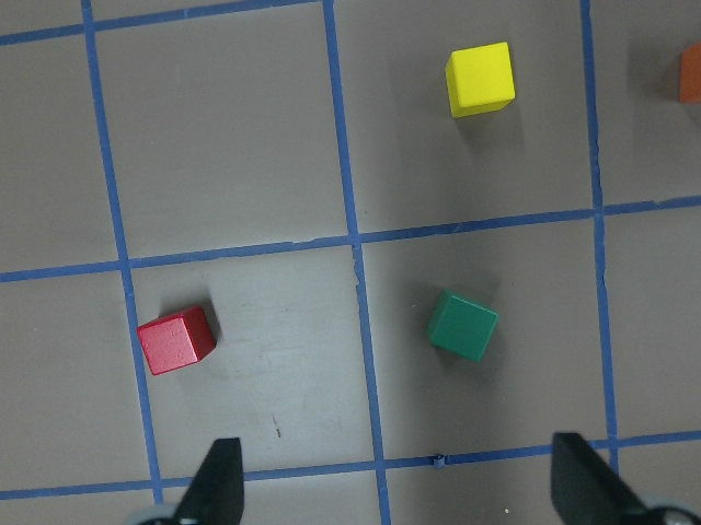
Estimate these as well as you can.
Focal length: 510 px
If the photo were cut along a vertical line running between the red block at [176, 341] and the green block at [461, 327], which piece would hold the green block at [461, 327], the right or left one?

right

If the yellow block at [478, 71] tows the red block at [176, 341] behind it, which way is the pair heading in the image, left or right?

right

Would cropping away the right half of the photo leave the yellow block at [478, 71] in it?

no

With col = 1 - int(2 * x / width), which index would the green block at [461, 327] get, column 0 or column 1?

column 0

